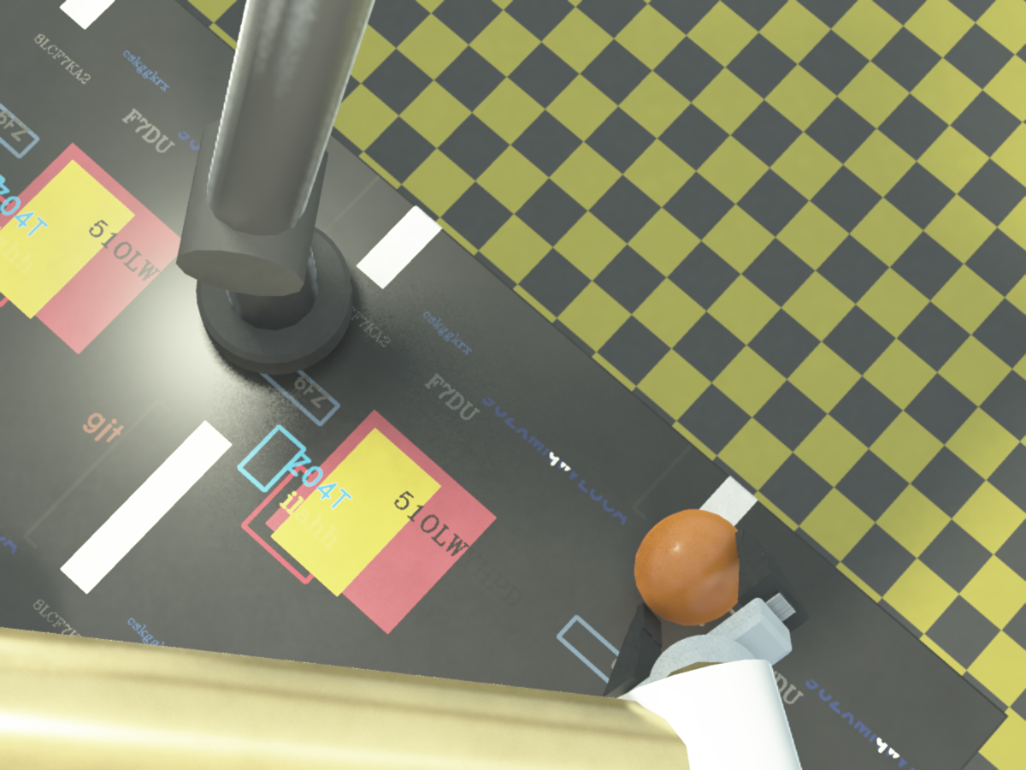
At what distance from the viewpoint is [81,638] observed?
1379 millimetres

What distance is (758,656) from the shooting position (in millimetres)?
1602

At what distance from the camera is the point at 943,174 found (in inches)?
110.09

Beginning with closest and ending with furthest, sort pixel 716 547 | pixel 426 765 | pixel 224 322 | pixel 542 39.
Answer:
1. pixel 426 765
2. pixel 716 547
3. pixel 224 322
4. pixel 542 39

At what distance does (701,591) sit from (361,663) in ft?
0.83

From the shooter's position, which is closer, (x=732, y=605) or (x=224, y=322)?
(x=732, y=605)

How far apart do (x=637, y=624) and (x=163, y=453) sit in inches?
14.41

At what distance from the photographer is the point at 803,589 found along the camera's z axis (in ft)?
6.06

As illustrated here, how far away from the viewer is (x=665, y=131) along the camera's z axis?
110.61 inches

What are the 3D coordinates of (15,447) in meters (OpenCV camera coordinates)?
(-0.346, 0.044, 1.874)

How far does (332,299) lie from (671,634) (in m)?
0.33

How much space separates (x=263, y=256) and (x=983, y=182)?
4.264ft

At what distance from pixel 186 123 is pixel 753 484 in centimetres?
94.1

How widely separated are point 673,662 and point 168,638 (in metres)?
0.42

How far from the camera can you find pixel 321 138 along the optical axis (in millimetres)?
1532

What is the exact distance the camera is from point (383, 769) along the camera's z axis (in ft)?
4.61

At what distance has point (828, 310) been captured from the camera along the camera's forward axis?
2.75m

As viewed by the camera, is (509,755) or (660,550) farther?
(660,550)

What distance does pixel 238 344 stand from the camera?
6.099ft

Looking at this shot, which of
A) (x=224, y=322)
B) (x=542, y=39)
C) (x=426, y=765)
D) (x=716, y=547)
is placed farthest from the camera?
(x=542, y=39)

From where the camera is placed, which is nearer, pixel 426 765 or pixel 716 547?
pixel 426 765

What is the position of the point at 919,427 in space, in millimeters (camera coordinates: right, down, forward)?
(411, 43, 2718)

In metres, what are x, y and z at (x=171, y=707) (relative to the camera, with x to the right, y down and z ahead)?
(-0.173, 0.164, 1.366)
